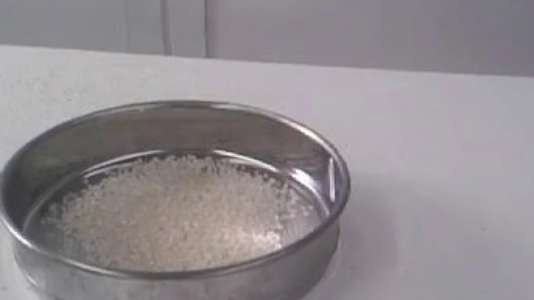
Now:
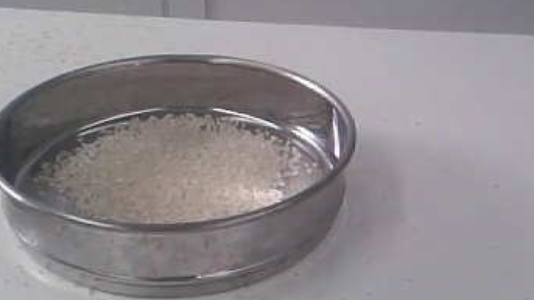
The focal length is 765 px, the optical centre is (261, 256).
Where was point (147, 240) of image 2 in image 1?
[151, 286]
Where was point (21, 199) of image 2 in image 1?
[30, 246]
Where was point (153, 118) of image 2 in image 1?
[155, 160]
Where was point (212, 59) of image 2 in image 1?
[212, 105]
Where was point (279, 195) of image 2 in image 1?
[277, 238]
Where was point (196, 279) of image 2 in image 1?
out of view
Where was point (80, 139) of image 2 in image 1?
[85, 180]
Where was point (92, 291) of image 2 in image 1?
out of view
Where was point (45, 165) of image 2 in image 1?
[53, 207]
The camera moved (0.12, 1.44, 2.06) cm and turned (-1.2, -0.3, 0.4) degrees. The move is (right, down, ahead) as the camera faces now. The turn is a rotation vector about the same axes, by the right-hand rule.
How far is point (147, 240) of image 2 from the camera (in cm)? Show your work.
Match in image 1: (151, 286)
Lens distortion: small
With the camera's turn undone = (151, 286) rotated by (1.2, 0.3, -0.4) degrees = (155, 271)
Parallax in y = 271 - 240 = 31 px
Pixels from centre = 271 - 256 = 15 px
Depth = (focal length · move down - pixels from centre · move ahead) / parallax = (765 · 1.44 - 15 · 2.06) / 31 = (1101.6 - 30.9) / 31 = 1070.7 / 31 = 34.5 cm
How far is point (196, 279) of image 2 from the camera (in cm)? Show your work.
Match in image 1: out of view, so can't triangulate
Estimated depth ≈ 37.7 cm
